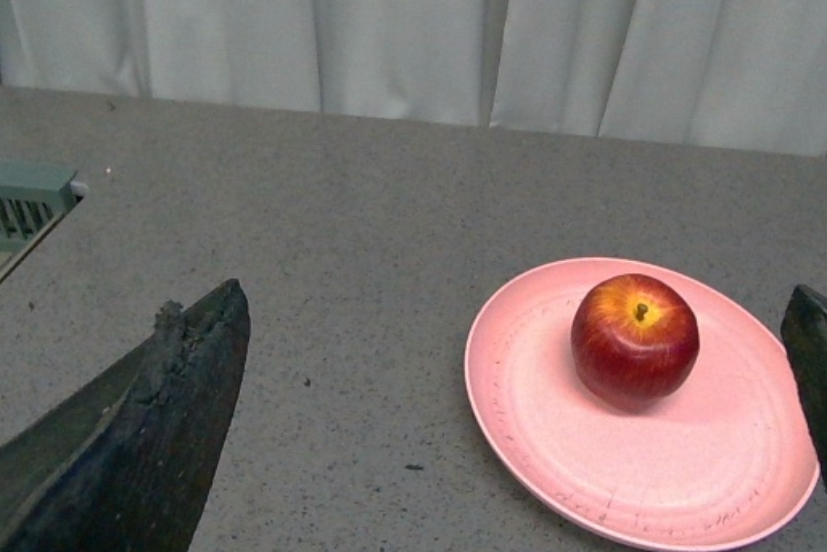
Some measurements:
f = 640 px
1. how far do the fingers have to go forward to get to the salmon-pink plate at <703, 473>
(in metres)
Along the gripper's pointing direction, the salmon-pink plate at <703, 473> lies ahead of the fingertips by 0.168 metres.
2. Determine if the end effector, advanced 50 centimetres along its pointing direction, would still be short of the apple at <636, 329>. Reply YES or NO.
NO.
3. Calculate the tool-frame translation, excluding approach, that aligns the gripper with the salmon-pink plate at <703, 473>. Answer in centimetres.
To line the gripper up with the salmon-pink plate at <703, 473> in its own frame, it should move 14.3 centimetres right and 27.7 centimetres down.
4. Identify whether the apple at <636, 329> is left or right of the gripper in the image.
Relative to my fingers, the apple at <636, 329> is on my right.
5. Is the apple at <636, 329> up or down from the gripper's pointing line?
To aim directly at the apple at <636, 329>, the end effector must shift, in its own frame, down.
